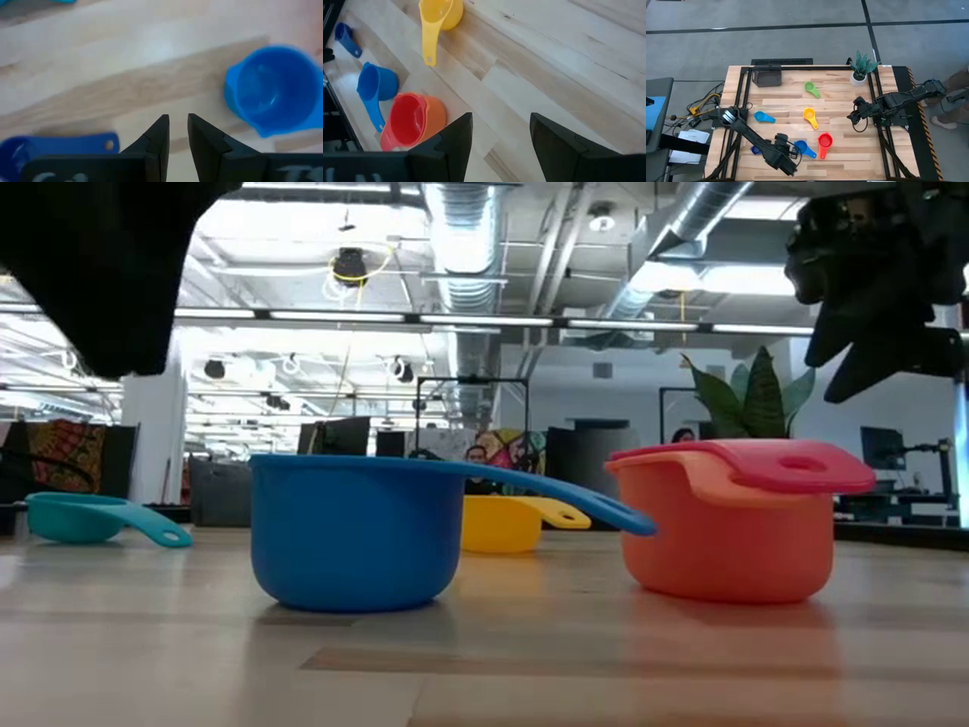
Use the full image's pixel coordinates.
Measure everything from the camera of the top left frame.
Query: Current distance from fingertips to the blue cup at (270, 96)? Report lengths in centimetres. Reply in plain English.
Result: Looks like 13.2 cm.
